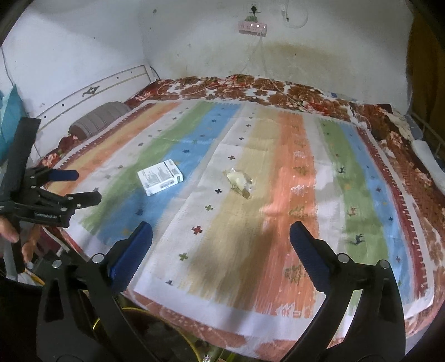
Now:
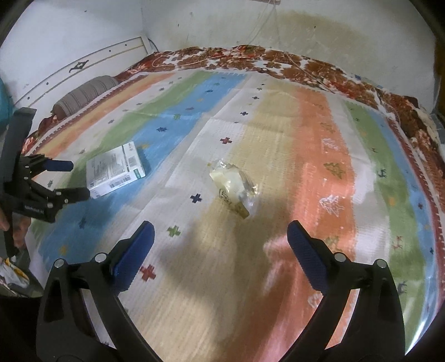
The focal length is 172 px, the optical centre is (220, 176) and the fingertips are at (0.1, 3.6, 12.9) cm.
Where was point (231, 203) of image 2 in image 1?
[240, 190]
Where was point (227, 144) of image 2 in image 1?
[233, 160]
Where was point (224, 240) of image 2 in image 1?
[237, 210]
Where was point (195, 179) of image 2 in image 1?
[216, 181]
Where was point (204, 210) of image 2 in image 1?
[224, 197]
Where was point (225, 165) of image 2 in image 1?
[235, 170]
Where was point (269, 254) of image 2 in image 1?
[262, 214]
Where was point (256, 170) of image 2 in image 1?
[251, 173]
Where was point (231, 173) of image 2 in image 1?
[239, 174]
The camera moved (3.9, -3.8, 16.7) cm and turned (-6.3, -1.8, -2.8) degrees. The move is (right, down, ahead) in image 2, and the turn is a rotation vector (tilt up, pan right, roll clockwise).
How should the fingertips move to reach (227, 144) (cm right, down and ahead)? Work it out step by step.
Same point in image 1: (233, 160)
Lens distortion: too large to triangulate
Depth: about 28.2 cm
Right of the camera = (x - centre x) * depth / focal length = (227 - 220) * 28.2 / 172 = 1.1 cm
Down from the camera = (y - centre y) * depth / focal length = (144 - 176) * 28.2 / 172 = -5.2 cm
From the fingertips = (right, down, depth) - fingertips = (1.1, -5.2, 28.2) - (0.1, 3.6, 12.9) = (1.0, -8.8, 15.3) cm
Would the fingertips close on that exact spot? no
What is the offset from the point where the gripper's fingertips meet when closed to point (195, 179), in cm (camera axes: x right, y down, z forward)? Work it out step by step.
Same point in image 1: (216, 181)
Lens distortion: small
With the camera's turn undone = (216, 181) rotated by (6.3, 1.8, 2.8) degrees = (222, 162)
Parallax in x = 222 - 195 = 27 px
Pixels from centre = 222 - 220 = 2 px
Depth = (focal length * move right - pixels from centre * move ahead) / parallax = (172 * 3.9 - 2 * 16.7) / 27 = (670.8 - 33.4) / 27 = 637.4 / 27 = 23.6 cm
Right of the camera: about -3.6 cm
Down from the camera: about 0.4 cm
From the fingertips = (right, down, depth) - fingertips = (-3.6, 0.4, 23.6) - (0.1, 3.6, 12.9) = (-3.7, -3.2, 10.7) cm
Would the fingertips close on that exact spot? no
